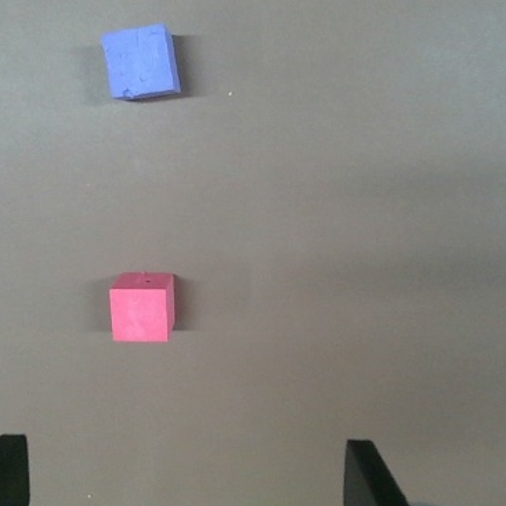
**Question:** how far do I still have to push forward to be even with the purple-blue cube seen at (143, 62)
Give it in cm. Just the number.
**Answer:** 35.8

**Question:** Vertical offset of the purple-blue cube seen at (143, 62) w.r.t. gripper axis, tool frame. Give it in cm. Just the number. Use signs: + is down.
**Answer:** -22.3

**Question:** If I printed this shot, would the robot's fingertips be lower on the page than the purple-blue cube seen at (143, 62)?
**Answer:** Yes.

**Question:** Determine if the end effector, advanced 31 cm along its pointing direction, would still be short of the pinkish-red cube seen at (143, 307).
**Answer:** Yes.

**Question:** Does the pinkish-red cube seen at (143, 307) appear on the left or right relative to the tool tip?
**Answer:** left

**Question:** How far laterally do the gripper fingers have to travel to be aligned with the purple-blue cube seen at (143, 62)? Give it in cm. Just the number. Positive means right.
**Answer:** -6.4

